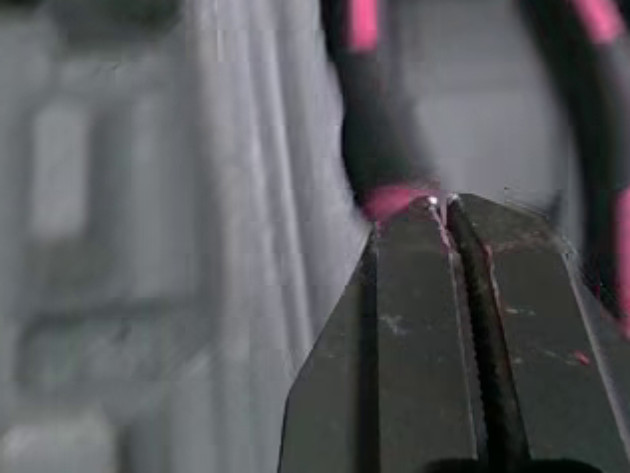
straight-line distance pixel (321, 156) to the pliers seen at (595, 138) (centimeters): 4.8
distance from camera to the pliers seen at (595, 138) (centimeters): 13.1
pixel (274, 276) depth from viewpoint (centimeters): 11.6
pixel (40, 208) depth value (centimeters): 13.1
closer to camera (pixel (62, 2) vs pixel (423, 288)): pixel (423, 288)
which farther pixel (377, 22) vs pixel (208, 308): pixel (377, 22)
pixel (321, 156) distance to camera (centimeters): 12.7
